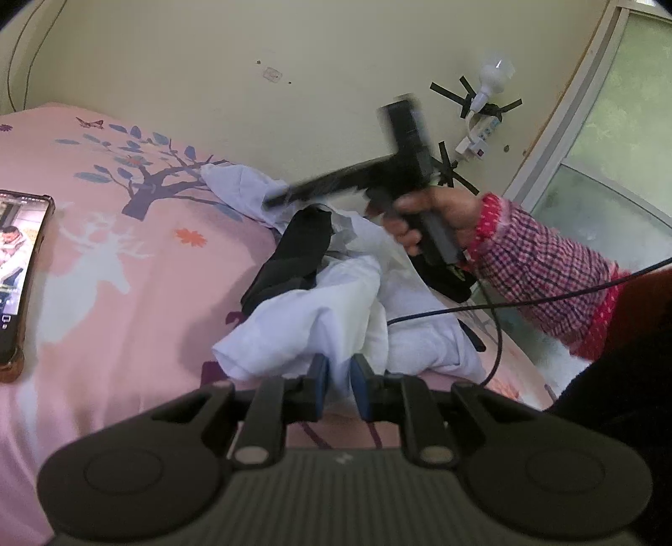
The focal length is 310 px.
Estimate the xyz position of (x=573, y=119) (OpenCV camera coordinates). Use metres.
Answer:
(0.699, -0.523, 0.659)

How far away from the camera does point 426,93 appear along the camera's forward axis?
59.7cm

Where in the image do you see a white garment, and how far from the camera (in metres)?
(319, 319), 0.149 metres

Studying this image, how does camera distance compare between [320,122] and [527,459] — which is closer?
[527,459]

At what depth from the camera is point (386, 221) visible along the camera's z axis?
30.9cm

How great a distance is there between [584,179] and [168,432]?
1001 mm

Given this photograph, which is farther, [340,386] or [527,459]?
[340,386]

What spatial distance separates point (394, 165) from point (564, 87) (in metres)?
0.946

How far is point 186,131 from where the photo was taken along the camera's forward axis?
48.7 cm

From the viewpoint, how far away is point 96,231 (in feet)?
0.557

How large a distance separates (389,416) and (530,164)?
966mm

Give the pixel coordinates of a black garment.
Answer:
(294, 256)

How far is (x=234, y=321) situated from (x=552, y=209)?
896mm

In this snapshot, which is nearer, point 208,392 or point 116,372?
point 208,392

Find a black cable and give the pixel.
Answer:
(496, 311)

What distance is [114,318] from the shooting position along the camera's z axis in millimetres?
132

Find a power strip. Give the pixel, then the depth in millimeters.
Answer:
[479,135], 648 millimeters

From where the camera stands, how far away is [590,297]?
25.9 cm

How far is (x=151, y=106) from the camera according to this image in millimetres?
426

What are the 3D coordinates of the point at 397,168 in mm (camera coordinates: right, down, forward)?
(48, -109, 263)

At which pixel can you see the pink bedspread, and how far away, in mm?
(126, 294), 149 mm

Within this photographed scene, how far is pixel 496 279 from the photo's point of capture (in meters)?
0.311

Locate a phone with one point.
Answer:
(17, 273)
